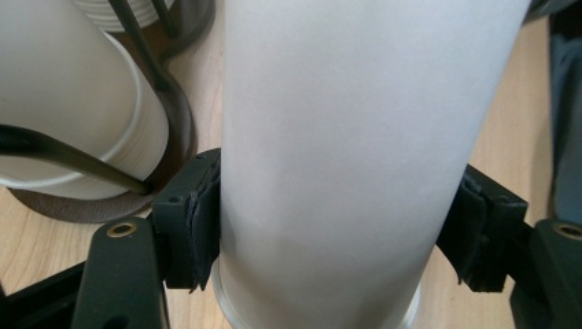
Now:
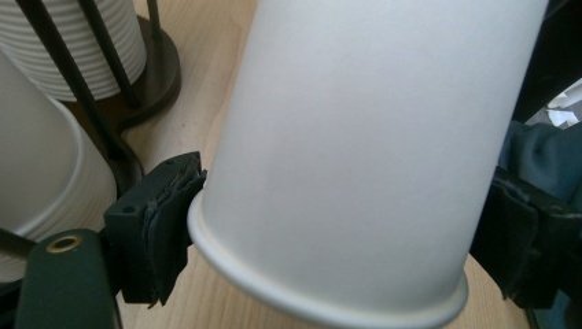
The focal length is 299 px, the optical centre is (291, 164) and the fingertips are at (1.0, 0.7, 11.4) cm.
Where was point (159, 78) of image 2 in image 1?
[194, 4]
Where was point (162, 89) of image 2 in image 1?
[198, 16]
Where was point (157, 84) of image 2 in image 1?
[192, 10]
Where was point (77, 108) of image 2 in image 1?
[126, 40]
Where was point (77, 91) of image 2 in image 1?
[130, 30]
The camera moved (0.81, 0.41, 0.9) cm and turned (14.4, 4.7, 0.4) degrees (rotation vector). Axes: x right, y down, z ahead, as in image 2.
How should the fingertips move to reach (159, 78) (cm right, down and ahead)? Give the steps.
In image 1: (194, 4)
Lens distortion: small
Corrected for the turn = (194, 4) rotated by (-14.4, -4.7, -0.4) degrees = (176, 88)
Shift in x = 176 - 159 = 17 px
Pixels from centre = 176 - 291 = -115 px
Depth = (focal length * move right - pixels from centre * move ahead) / shift = (299 * 0.81 - (-115) * 0.9) / 17 = (242.19 - (-103.5)) / 17 = 345.69 / 17 = 20.3 cm
Right of the camera = (x - centre x) * depth / focal length = (159 - 291) * 20.3 / 299 = -9.0 cm
Down from the camera = (y - centre y) * depth / focal length = (78 - 164) * 20.3 / 299 = -5.8 cm
Offset = (right, down, depth) - fingertips = (-9.0, -5.8, 20.3) - (1.0, 0.7, 11.4) = (-10.0, -6.5, 8.9) cm
Between the fingers? no
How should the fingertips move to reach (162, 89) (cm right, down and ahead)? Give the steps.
In image 1: (198, 16)
Lens distortion: small
Corrected for the turn = (198, 16) rotated by (-14.4, -4.7, -0.4) degrees = (179, 99)
Shift in x = 179 - 162 = 17 px
Pixels from centre = 179 - 291 = -112 px
Depth = (focal length * move right - pixels from centre * move ahead) / shift = (299 * 0.81 - (-112) * 0.9) / 17 = (242.19 - (-100.8)) / 17 = 342.99 / 17 = 20.2 cm
Right of the camera = (x - centre x) * depth / focal length = (162 - 291) * 20.2 / 299 = -8.7 cm
Down from the camera = (y - centre y) * depth / focal length = (89 - 164) * 20.2 / 299 = -5.1 cm
Offset = (right, down, depth) - fingertips = (-8.7, -5.1, 20.2) - (1.0, 0.7, 11.4) = (-9.7, -5.8, 8.8) cm
Between the fingers? no
